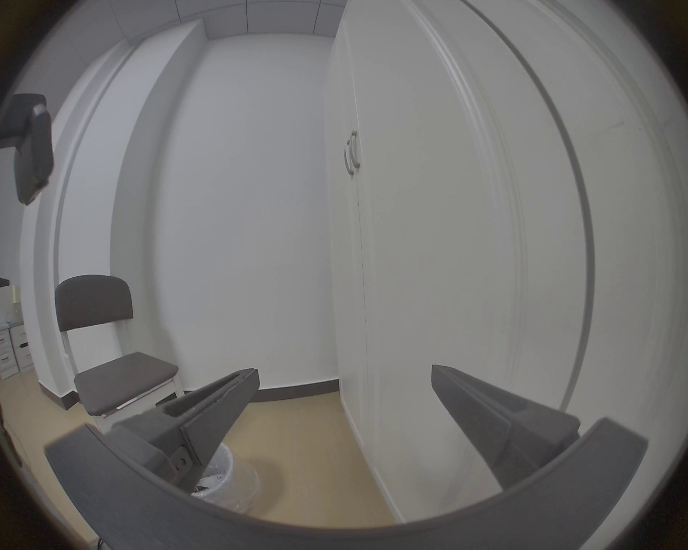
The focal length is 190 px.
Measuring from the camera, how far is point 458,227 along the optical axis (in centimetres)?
17.6

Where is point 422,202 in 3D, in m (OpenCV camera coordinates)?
(0.103, -0.094, 0.226)

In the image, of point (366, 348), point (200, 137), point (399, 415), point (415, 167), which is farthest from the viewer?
point (200, 137)

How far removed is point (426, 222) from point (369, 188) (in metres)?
0.20

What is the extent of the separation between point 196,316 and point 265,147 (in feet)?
3.35

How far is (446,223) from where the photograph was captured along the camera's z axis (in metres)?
0.19

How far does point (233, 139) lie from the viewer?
33.66 inches

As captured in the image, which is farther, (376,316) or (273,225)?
(273,225)

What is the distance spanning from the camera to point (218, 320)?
0.88 meters

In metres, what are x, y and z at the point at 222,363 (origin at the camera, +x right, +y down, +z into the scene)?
(-0.683, 0.498, 0.878)

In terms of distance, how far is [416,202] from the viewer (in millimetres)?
237

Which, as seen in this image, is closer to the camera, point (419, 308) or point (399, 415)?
point (419, 308)

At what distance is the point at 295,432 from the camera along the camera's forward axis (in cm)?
71.5

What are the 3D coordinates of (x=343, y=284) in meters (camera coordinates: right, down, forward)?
(-0.001, 0.033, 0.641)

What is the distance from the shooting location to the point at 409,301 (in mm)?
278

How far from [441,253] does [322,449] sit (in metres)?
0.90

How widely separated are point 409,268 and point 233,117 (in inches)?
53.87

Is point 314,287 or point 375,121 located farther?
point 314,287

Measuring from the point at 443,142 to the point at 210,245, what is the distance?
3.494 ft

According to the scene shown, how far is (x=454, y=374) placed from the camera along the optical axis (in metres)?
0.08

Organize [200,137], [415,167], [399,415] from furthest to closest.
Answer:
[200,137], [399,415], [415,167]

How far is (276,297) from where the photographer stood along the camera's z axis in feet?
3.14

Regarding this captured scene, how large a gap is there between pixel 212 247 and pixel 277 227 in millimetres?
370
